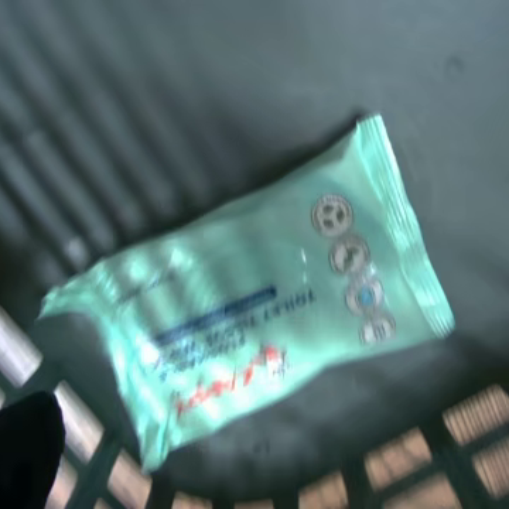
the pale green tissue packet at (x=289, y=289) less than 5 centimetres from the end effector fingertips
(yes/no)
no
